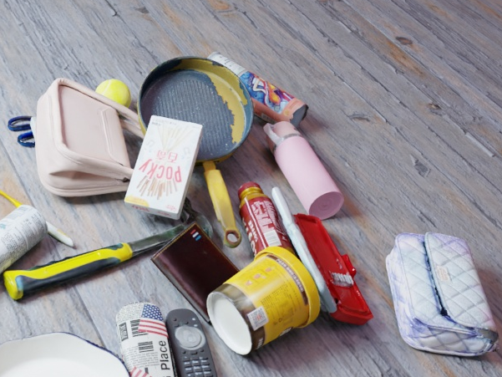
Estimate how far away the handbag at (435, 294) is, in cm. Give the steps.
Endpoints: (441, 233), (441, 354)
True size ≈ 18.1 cm
Size in the image = 354 − 233 = 121 px
Focal length ≈ 770 px
Depth = focal length × true size / size in the image = 770 × 18.1 / 121 = 115.2 cm
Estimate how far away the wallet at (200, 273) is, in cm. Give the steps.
Endpoints: (152, 256), (209, 320)
True size ≈ 12.3 cm
Size in the image = √((209 − 152)² + (320 − 256)²) = 86 px
Depth = focal length × true size / size in the image = 770 × 12.3 / 86 = 110.1 cm
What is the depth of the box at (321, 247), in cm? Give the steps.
Endpoints: (278, 187), (339, 321)
True size ≈ 21.7 cm
Size in the image = √((339 − 278)² + (321 − 187)²) = 147 px
Depth = focal length × true size / size in the image = 770 × 21.7 / 147 = 113.7 cm
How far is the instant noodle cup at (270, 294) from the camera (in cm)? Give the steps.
Endpoints: (212, 326), (310, 274)
True size ≈ 15.0 cm
Size in the image = √((310 − 212)² + (326 − 274)²) = 111 px
Depth = focal length × true size / size in the image = 770 × 15.0 / 111 = 104.1 cm
